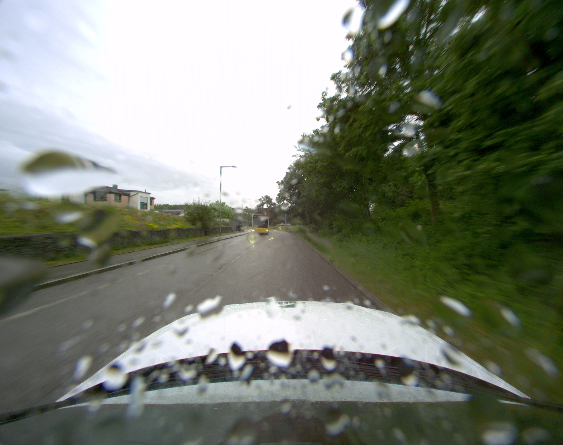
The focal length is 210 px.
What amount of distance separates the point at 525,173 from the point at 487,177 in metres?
1.07

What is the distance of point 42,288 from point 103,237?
5016 millimetres

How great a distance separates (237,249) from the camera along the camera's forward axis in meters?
12.7

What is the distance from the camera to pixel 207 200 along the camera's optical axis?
73.5ft

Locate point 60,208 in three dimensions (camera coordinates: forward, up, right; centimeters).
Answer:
(1000, 62, -1068)

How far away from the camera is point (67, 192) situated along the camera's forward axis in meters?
28.4

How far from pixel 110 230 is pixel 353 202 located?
1296 cm

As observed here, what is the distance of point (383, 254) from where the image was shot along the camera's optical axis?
6933mm

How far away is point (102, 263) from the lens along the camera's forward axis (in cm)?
752

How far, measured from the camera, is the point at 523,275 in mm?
3227

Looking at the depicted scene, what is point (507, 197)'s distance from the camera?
3468 millimetres

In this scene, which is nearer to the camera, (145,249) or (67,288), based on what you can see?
(67,288)

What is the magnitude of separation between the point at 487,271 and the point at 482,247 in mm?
1242

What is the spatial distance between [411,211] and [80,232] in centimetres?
1540

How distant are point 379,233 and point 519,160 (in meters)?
9.09

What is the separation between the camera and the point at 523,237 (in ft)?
17.2

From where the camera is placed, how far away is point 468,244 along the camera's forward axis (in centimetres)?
486

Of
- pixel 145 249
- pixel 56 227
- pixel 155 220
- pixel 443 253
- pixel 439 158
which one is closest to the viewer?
pixel 439 158

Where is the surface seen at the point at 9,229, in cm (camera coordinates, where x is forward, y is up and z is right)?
(676, -27, -887)

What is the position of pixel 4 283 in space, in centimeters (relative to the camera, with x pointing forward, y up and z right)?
(514, -150, -685)

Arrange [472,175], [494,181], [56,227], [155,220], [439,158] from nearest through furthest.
[494,181] < [472,175] < [439,158] < [56,227] < [155,220]

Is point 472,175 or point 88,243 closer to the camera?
point 472,175

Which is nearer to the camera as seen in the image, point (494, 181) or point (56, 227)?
point (494, 181)
